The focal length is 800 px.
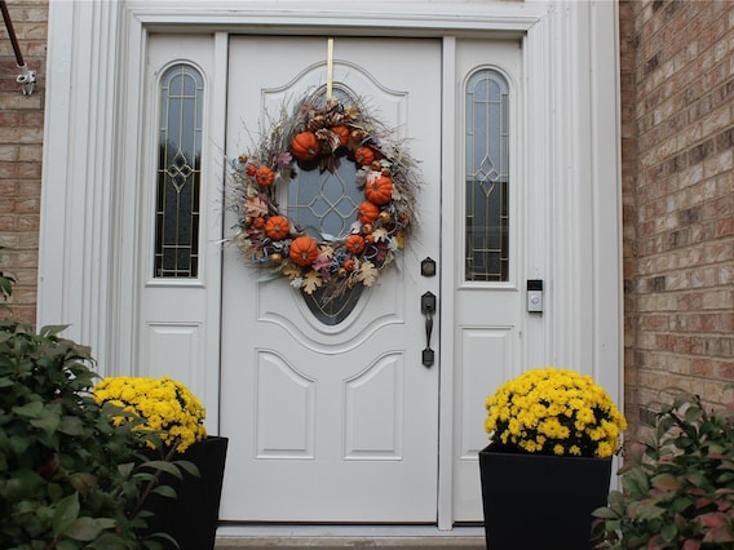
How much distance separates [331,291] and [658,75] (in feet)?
5.47

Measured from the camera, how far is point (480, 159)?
3.65 metres

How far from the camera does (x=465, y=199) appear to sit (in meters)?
3.63

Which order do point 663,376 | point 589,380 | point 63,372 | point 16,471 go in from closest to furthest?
point 16,471, point 63,372, point 589,380, point 663,376

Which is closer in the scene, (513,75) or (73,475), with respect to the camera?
(73,475)

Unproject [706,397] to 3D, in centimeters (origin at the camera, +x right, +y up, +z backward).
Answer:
(123, -44, -287)

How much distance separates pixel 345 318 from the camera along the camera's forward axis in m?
3.60

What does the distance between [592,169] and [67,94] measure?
2273mm

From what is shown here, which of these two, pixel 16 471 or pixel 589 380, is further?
pixel 589 380

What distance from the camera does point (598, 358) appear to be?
11.1ft

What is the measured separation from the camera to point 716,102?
284 cm

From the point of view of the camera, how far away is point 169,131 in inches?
144

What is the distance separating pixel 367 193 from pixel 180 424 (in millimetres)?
1466

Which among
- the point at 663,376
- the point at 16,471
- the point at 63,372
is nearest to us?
the point at 16,471

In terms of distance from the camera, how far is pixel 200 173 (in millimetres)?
3621

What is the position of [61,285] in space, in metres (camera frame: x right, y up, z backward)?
(-1.28, -0.05, -3.37)

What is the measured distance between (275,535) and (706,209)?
2181mm

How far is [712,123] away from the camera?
2.86 meters

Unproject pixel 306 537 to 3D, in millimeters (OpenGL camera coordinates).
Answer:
(-253, -1110, -3375)

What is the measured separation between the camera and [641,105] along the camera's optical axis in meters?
3.46

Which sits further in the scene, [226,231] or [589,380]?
[226,231]

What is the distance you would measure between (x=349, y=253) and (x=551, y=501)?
4.81 feet

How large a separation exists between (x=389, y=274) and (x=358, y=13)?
118 cm
